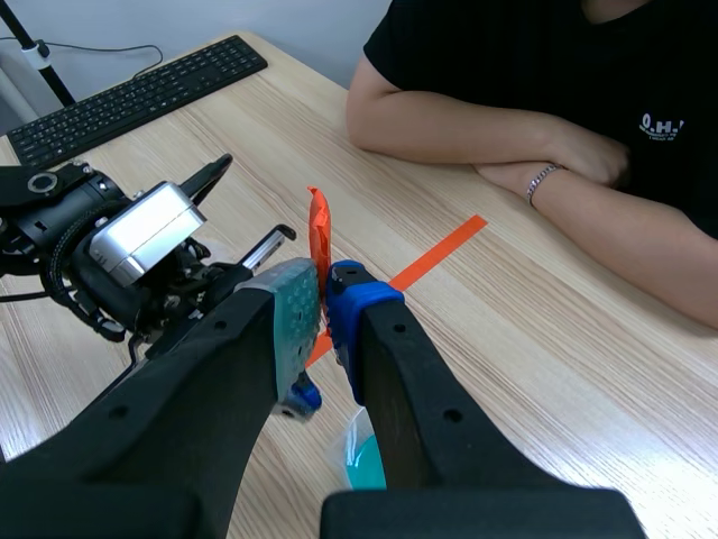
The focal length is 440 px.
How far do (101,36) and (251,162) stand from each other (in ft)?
1.807

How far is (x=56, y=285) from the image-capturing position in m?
0.238

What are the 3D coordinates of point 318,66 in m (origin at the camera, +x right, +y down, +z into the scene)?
(-0.099, -0.419, 0.913)

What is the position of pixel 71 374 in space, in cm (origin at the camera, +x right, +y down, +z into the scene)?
(-30.8, 11.2, 45.4)

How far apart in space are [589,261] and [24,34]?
0.928 metres

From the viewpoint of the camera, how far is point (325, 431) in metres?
0.400

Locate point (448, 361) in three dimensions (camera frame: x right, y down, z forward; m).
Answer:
(0.081, 0.092, 0.431)

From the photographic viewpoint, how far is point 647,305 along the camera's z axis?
1.465 ft

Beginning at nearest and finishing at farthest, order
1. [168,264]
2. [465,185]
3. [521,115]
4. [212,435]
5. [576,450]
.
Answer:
[212,435], [168,264], [576,450], [521,115], [465,185]

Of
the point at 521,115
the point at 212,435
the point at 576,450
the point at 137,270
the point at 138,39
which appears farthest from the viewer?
the point at 138,39

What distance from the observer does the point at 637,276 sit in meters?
0.444

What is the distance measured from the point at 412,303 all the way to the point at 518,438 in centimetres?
16.5

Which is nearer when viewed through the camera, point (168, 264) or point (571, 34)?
point (168, 264)

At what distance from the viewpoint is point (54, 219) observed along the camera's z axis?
24.3cm

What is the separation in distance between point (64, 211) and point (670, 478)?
1.581 feet

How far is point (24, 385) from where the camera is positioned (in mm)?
450

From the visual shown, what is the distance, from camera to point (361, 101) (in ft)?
1.816

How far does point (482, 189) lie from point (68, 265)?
18.08 inches

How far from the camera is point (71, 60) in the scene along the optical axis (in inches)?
35.87

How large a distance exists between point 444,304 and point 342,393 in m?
0.142

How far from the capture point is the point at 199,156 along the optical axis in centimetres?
64.5

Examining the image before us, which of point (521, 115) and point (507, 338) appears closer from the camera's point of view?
point (507, 338)

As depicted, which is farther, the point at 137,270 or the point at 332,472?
the point at 332,472
